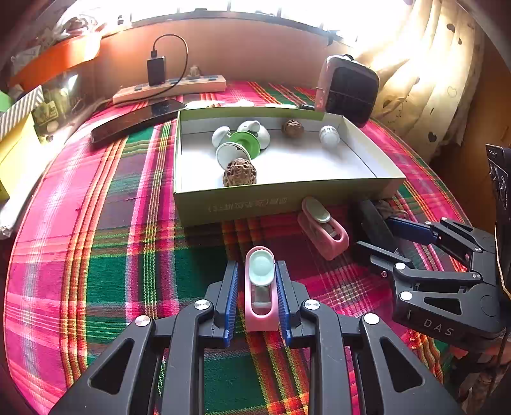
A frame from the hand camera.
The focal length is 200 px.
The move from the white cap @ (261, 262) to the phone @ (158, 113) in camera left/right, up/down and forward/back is 14.9 cm left, 18.2 cm up and 13.2 cm forward.
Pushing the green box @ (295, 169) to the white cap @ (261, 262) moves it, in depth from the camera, closer
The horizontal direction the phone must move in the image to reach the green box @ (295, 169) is right.
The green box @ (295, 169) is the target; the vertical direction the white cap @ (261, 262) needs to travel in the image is up.
